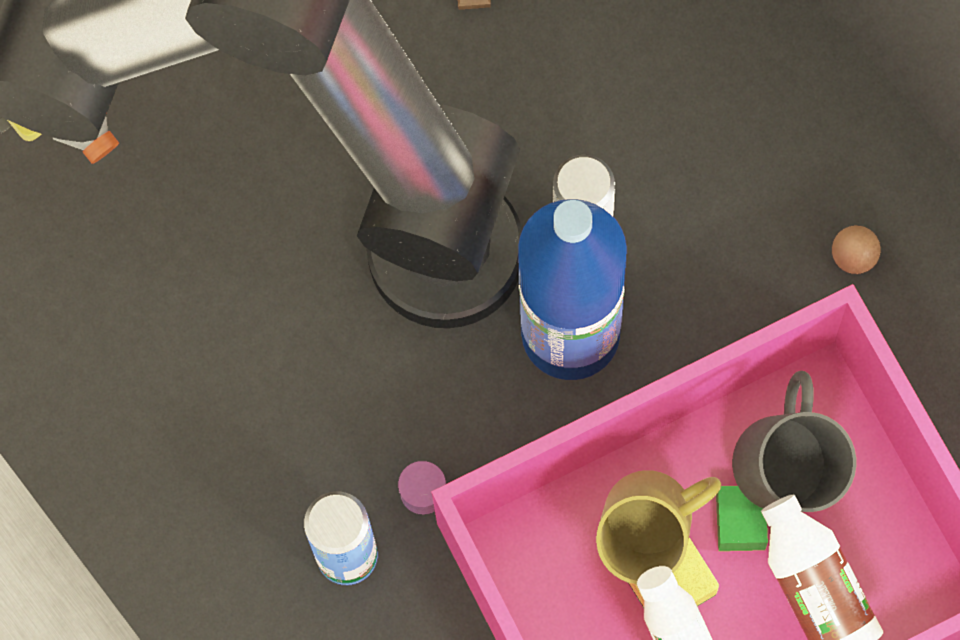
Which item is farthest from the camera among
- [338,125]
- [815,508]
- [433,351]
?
[433,351]

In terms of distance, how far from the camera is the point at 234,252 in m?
2.516

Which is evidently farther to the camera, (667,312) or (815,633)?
(667,312)

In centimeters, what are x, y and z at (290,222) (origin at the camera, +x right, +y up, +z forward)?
(-17.2, 8.8, 252.3)

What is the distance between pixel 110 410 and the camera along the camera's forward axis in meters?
2.475

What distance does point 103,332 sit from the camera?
2.497 meters

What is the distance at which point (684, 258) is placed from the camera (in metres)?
2.503

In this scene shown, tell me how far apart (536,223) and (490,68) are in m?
0.351

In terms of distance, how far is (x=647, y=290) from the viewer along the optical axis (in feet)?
8.186

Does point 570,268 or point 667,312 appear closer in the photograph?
point 570,268

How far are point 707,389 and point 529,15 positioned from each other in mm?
411

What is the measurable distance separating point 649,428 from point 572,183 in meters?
0.229

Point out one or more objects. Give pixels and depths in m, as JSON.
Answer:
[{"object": "bottle", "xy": [816, 577], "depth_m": 2.259}, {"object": "can", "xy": [341, 537], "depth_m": 2.298}]

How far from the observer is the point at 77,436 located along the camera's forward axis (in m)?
2.469

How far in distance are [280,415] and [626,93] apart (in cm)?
43.5

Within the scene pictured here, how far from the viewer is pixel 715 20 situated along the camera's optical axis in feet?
8.434

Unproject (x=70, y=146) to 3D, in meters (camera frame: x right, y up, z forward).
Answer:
(-0.375, 0.159, 2.551)

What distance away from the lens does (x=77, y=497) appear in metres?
2.452
